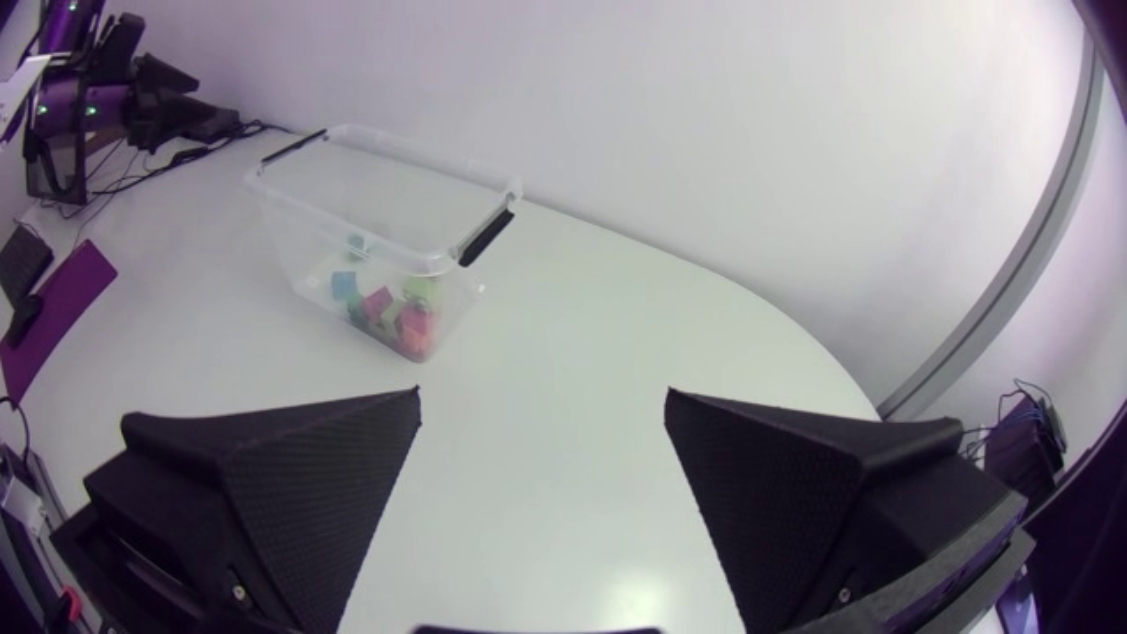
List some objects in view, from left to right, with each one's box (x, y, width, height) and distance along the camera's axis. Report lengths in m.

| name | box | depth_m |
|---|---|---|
| clear plastic storage bin | [247, 125, 274, 236] | 0.535 |
| colorful toy block | [331, 271, 28, 30] | 0.396 |
| colorful toy block | [347, 294, 23, 37] | 0.429 |
| colorful toy block | [363, 287, 31, 37] | 0.393 |
| colorful toy block | [380, 299, 25, 39] | 0.400 |
| colorful toy block | [400, 305, 35, 31] | 0.382 |
| colorful toy block | [401, 326, 30, 32] | 0.414 |
| colorful toy block | [403, 276, 37, 36] | 0.349 |

